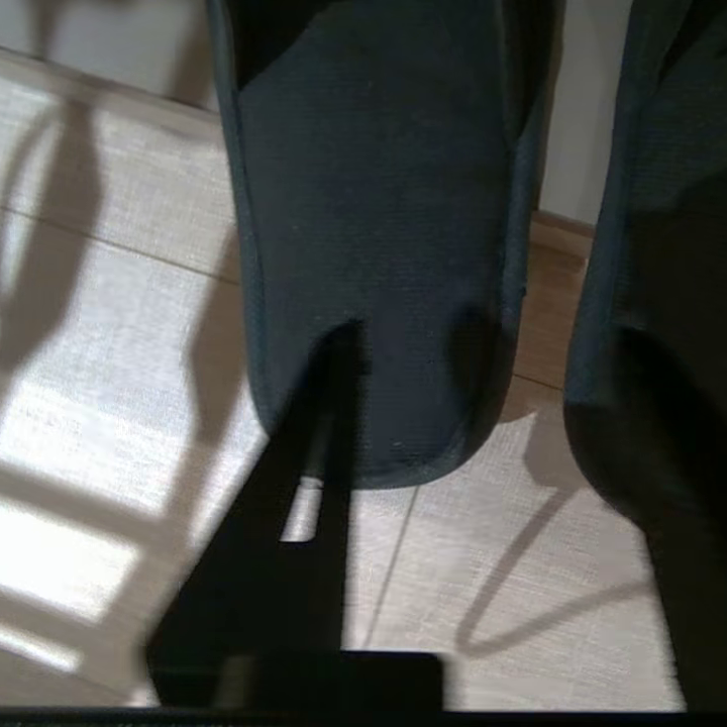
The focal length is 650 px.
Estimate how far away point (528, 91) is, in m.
0.167
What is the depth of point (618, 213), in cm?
16.3
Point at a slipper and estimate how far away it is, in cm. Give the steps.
Pixel: (381, 97)
Edges: (240, 243), (526, 243)
Size in the image = 526 − 240 = 286 px
Real size ≈ 8.0 cm
Depth = focal length × real size / size in the image = 650 × 8.0 / 286 = 18.2 cm
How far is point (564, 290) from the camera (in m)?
0.258
